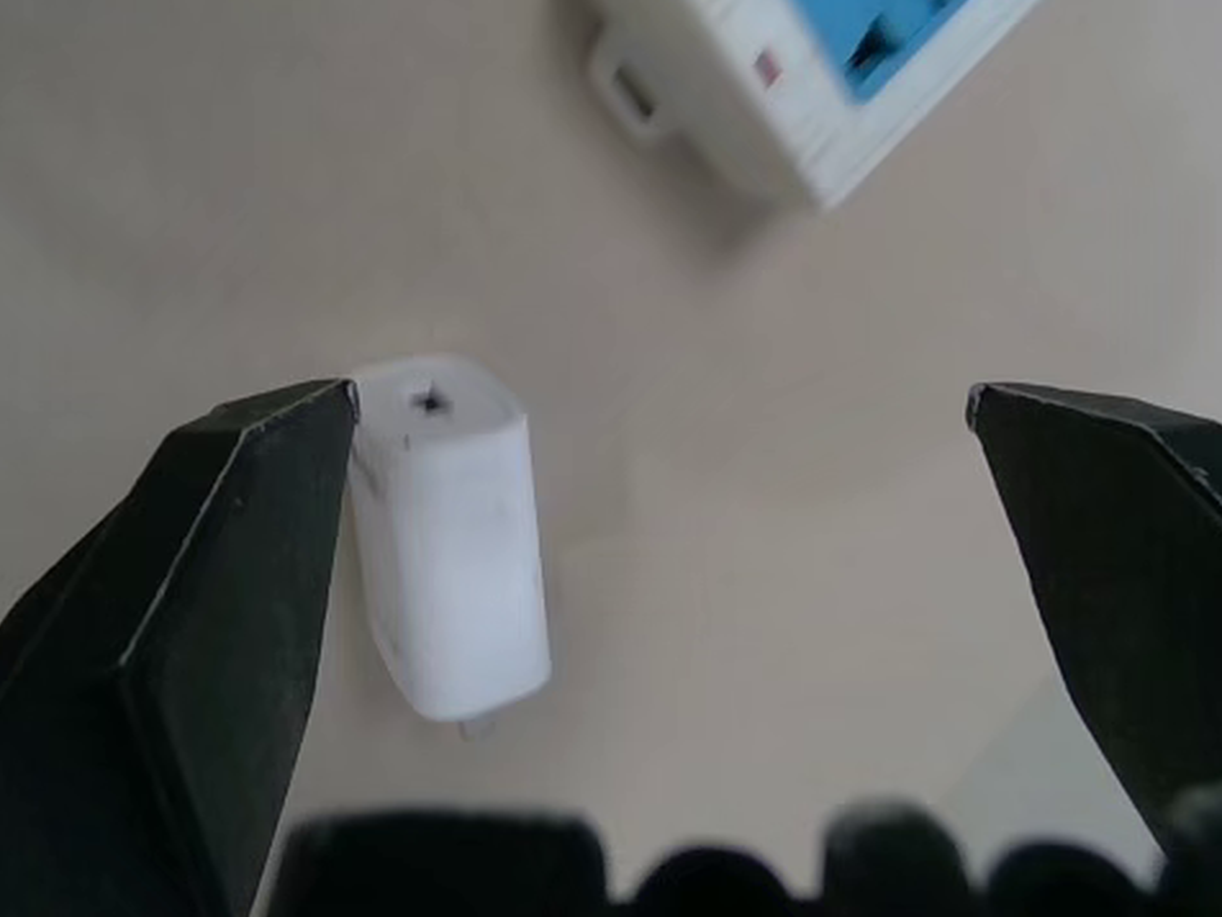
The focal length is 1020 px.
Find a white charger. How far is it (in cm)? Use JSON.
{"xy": [440, 476], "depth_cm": 14.8}
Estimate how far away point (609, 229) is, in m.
0.188
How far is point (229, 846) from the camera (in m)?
0.068
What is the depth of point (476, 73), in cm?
16.6
